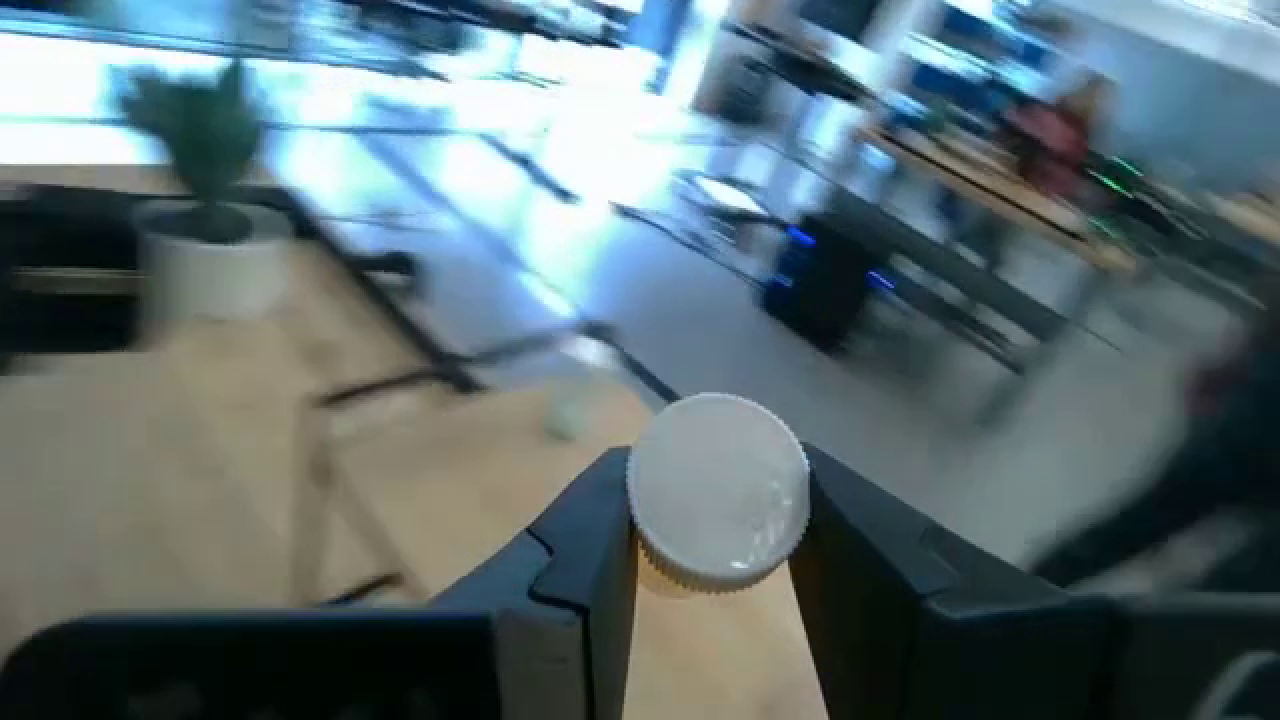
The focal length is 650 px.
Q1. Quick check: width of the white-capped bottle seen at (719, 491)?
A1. 2.5 centimeters

